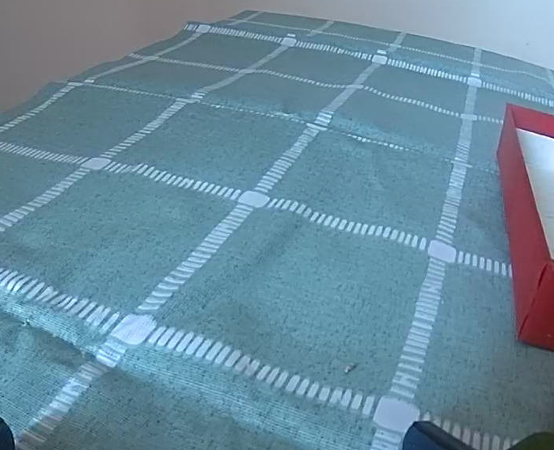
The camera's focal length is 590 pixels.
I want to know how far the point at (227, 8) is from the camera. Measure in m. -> 0.863 metres
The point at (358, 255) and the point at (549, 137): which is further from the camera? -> The point at (549, 137)
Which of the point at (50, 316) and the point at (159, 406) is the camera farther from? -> The point at (50, 316)
